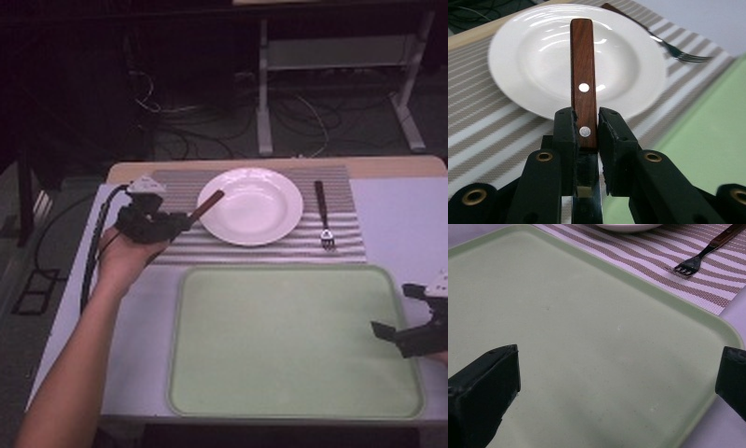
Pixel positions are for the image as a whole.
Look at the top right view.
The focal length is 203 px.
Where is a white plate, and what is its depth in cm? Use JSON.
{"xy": [538, 60], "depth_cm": 26.8}
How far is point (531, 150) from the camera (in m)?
0.206
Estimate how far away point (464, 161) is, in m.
0.195
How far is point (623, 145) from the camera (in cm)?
7.3
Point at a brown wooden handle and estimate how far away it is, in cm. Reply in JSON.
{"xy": [583, 70], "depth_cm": 11.0}
